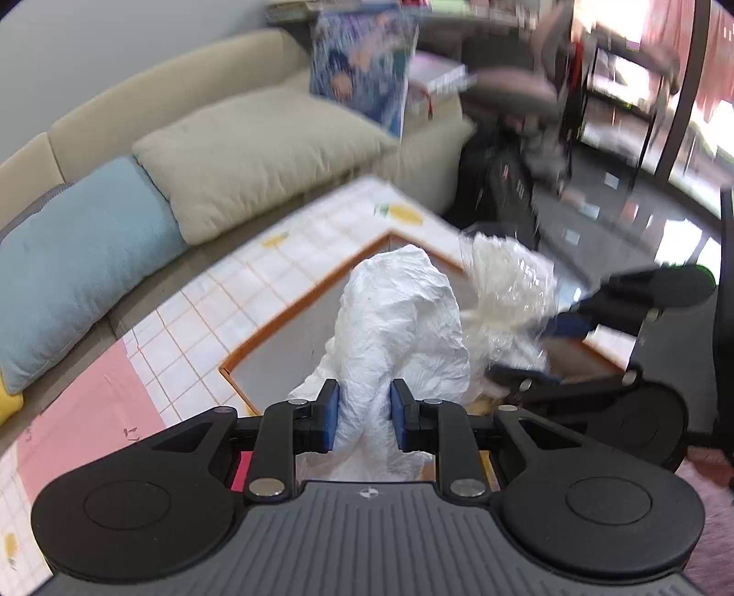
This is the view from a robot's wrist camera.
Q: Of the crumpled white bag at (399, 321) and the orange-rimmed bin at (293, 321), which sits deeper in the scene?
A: Comparing the crumpled white bag at (399, 321) with the orange-rimmed bin at (293, 321), the object at greater depth is the orange-rimmed bin.
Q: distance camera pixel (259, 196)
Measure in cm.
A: The depth of pixel (259, 196) is 50.3 centimeters.
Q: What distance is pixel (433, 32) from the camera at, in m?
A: Seen from the camera, pixel (433, 32) lies at a depth of 0.952 meters.
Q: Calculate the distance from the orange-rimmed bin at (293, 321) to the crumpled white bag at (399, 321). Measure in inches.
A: The direct distance between the orange-rimmed bin at (293, 321) and the crumpled white bag at (399, 321) works out to 6.7 inches.
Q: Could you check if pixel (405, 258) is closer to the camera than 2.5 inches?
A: No.
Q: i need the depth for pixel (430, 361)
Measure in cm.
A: Pixel (430, 361) has a depth from the camera of 14.6 centimeters.
